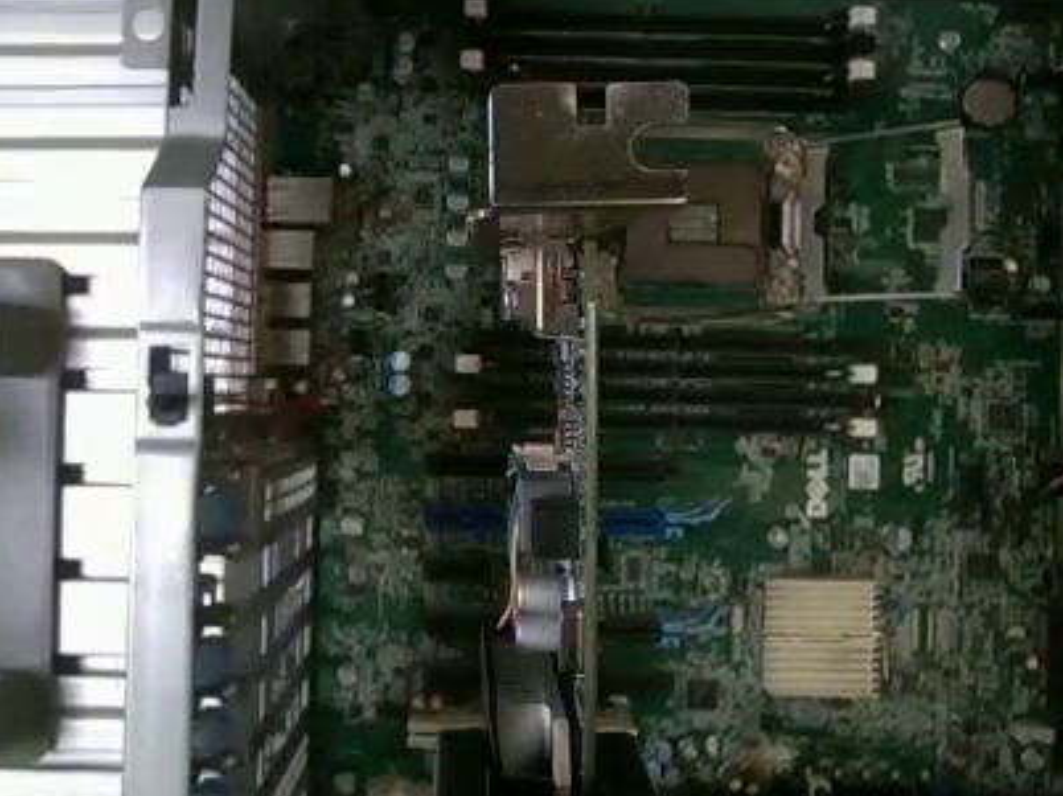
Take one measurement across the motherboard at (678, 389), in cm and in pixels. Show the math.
Physical size ≈ 30.6 cm
Edge pixels: (663, 0), (694, 785)
Apparent size = √((694 − 663)² + (785 − 0)²) = 786 px
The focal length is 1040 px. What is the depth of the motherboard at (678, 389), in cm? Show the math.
Distance from the camera = focal length × physical size ÷ apparent size = 1040 × 30.6 ÷ 786 = 40.5 cm
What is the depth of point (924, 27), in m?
0.407
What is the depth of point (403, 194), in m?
0.409
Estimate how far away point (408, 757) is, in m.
0.403
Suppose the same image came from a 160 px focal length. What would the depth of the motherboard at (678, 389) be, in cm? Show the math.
Distance from the camera = focal length × physical size ÷ apparent size = 160 × 30.6 ÷ 786 = 6.2 cm
